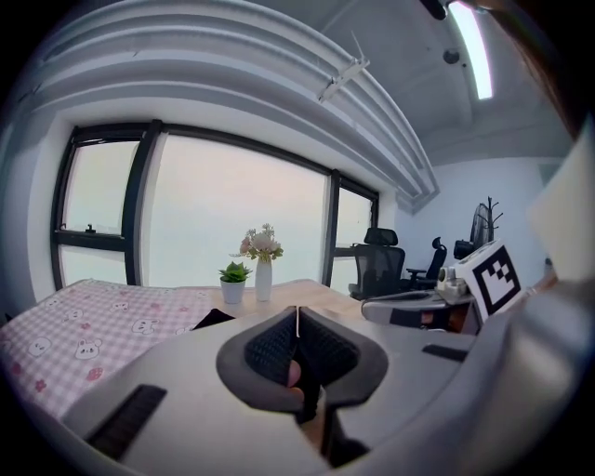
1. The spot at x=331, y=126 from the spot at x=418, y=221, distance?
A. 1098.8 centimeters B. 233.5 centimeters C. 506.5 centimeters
B
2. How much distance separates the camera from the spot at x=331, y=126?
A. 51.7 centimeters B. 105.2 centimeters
B
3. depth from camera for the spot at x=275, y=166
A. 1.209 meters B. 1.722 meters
A
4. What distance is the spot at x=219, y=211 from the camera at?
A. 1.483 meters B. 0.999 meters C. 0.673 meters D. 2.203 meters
B
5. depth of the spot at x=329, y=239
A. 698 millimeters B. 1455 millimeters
B
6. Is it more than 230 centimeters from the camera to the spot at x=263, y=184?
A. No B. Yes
A
